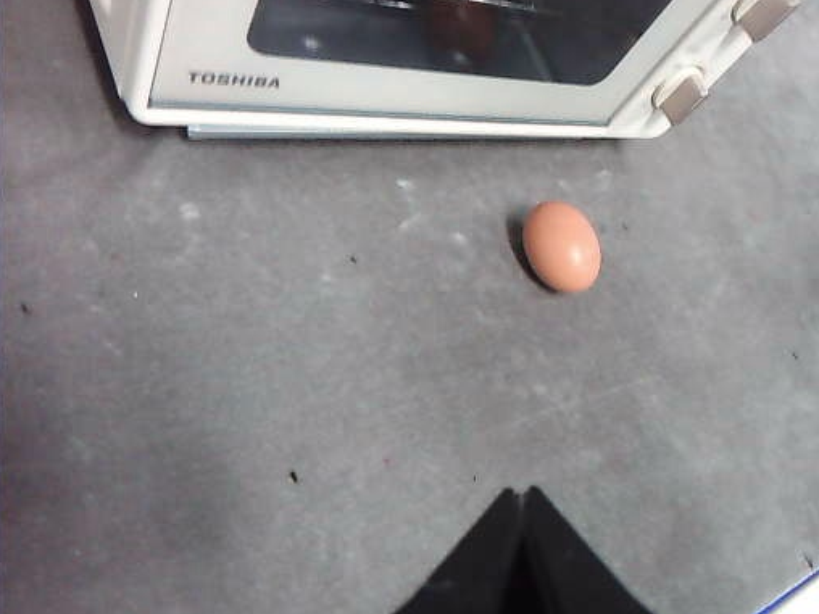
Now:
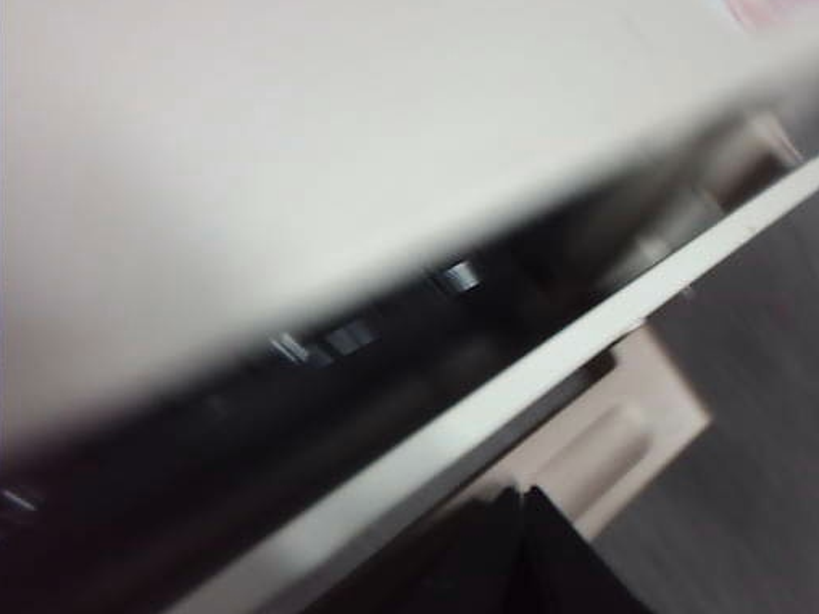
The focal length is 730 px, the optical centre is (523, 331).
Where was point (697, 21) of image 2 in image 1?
out of view
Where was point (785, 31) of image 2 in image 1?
out of view
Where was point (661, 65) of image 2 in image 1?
out of view
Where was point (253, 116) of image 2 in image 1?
out of view
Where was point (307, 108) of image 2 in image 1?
out of view
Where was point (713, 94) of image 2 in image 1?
out of view
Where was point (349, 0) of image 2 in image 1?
out of view
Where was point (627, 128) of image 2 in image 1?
out of view
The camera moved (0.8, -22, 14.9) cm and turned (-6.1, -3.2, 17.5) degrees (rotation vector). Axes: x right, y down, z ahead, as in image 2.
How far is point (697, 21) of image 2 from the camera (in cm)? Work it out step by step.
In image 1: out of view, so can't triangulate
Depth ~ 19.3 cm
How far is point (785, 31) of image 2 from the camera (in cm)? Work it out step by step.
In image 1: out of view, so can't triangulate
Depth ~ 20.5 cm
